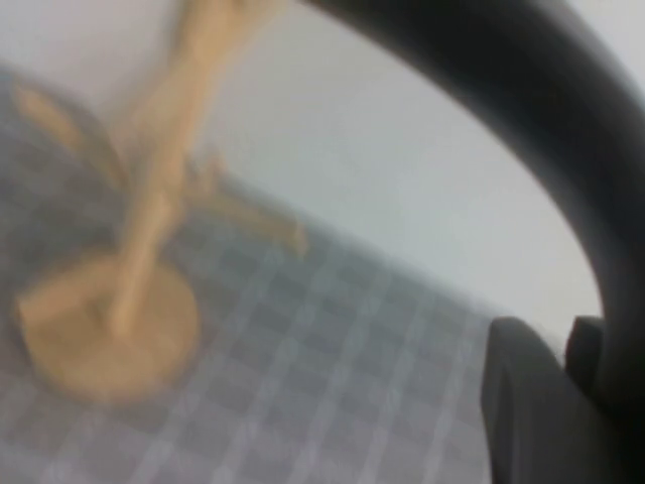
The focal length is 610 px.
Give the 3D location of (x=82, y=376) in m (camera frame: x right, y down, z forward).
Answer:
(-0.153, 0.085, 0.405)

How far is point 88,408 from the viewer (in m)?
0.400

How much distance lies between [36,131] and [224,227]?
6.52 inches

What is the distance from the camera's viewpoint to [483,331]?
0.540 m

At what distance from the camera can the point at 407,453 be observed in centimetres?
46.3

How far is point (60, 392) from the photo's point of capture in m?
0.399

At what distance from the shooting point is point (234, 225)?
1.662 feet

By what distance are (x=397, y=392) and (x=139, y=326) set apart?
205 mm

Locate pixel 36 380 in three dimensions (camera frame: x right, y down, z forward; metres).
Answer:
(-0.180, 0.086, 0.398)

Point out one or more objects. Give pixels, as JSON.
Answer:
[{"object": "stand", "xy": [152, 223]}, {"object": "headband", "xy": [564, 121]}]

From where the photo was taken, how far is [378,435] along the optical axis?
18.17 inches

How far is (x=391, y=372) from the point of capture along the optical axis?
0.491m

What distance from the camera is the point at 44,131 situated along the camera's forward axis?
49.2cm
